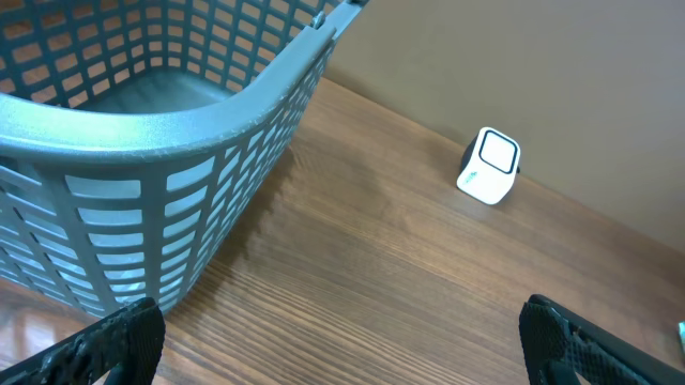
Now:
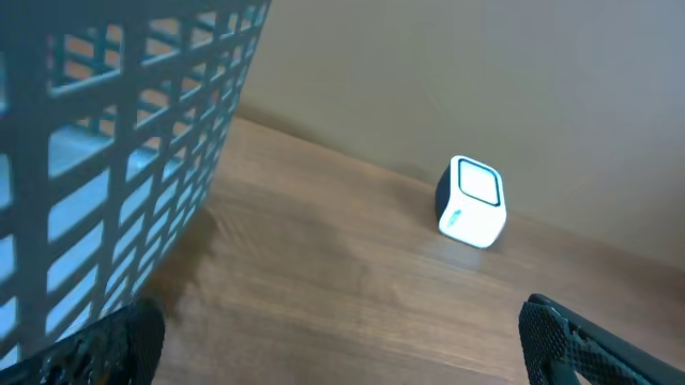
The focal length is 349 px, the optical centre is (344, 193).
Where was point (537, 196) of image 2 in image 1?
[560, 169]
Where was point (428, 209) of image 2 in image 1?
[453, 166]
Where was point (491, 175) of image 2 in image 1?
[512, 147]
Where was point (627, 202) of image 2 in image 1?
[646, 187]
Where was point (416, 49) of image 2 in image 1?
[468, 31]
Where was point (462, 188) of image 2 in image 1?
[482, 155]
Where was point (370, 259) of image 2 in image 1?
[395, 197]
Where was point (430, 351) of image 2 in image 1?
[419, 261]
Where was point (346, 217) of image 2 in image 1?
[384, 165]
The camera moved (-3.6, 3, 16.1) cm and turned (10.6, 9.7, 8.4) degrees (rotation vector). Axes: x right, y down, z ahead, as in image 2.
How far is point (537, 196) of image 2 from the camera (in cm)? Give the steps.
In image 1: (560, 169)
Lens distortion: small
Corrected for the turn = (560, 169) rotated by (-10.6, -9.7, -8.4) degrees = (484, 208)
Parallax in x = 484 - 537 = -53 px
Pixels from centre = 484 - 344 = 140 px
Depth = (focal length × move right - pixels from centre × move ahead) / parallax = (349 × (-3.6) - 140 × 16.1) / (-53) = (-1256.4 - 2254) / (-53) = -3510.4 / (-53) = 66.2 cm
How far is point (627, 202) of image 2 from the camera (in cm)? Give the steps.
In image 1: (646, 187)
Lens distortion: small
Corrected for the turn = (646, 187) rotated by (-10.6, -9.7, -8.4) degrees = (557, 214)
Parallax in x = 557 - 627 = -70 px
Pixels from centre = 557 - 344 = 213 px
Depth = (focal length × move right - pixels from centre × move ahead) / parallax = (349 × (-3.6) - 213 × 16.1) / (-70) = (-1256.4 - 3429.3) / (-70) = -4685.7 / (-70) = 66.9 cm
